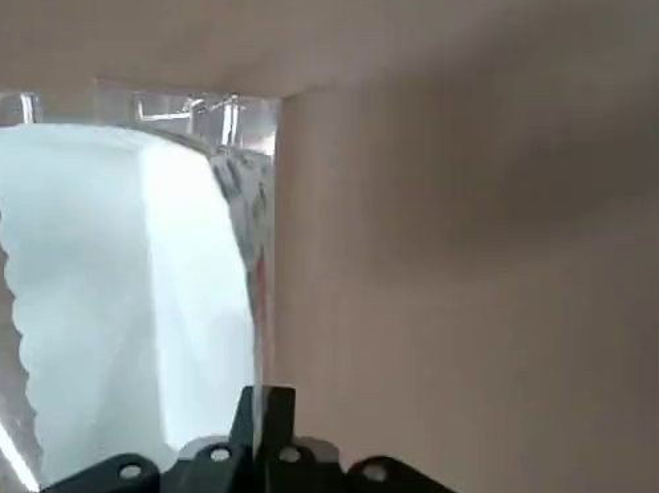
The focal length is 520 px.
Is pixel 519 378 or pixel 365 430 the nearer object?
pixel 519 378

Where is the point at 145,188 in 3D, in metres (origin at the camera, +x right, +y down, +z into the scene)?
(-0.074, -0.023, 0.201)

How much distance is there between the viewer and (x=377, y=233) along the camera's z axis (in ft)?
1.207

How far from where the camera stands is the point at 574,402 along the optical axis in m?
0.370

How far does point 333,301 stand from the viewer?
390 mm

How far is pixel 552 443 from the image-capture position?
38.2 cm

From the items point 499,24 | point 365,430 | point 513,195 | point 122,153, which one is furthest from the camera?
point 365,430

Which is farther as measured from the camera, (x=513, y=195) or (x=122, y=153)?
(x=513, y=195)

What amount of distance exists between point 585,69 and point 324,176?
0.566 feet

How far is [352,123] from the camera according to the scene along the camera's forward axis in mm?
350

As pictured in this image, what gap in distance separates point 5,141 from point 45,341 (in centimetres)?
8.5

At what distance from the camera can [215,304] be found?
0.210m

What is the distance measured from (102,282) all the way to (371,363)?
0.783ft

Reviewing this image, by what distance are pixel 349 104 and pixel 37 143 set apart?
0.677 feet

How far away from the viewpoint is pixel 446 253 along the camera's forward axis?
0.361 m

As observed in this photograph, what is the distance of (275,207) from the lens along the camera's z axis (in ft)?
1.245

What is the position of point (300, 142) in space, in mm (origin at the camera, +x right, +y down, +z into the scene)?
(-21, -73, 361)

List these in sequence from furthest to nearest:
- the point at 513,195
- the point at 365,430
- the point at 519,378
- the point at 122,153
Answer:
the point at 365,430 → the point at 519,378 → the point at 513,195 → the point at 122,153

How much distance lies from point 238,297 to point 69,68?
0.288 metres

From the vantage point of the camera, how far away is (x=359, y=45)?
33.4cm

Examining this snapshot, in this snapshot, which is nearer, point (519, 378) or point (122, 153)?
point (122, 153)

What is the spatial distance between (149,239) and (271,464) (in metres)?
0.128

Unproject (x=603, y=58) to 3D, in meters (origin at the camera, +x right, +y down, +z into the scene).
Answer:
(0.159, -0.109, 0.307)
